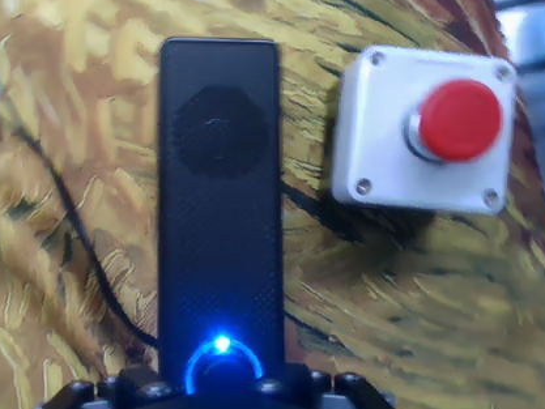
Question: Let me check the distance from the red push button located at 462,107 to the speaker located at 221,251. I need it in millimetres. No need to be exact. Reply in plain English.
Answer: The speaker located at 221,251 lies at a distance from the red push button located at 462,107 of about 118 mm.

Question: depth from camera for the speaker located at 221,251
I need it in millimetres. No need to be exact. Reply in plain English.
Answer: From where the picture was taken, the speaker located at 221,251 is about 271 mm away.

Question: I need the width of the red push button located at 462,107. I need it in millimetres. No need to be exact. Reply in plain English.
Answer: The red push button located at 462,107 is roughly 31 mm across.

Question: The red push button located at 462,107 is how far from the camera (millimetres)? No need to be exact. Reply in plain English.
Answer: The red push button located at 462,107 is at a depth of 231 mm.

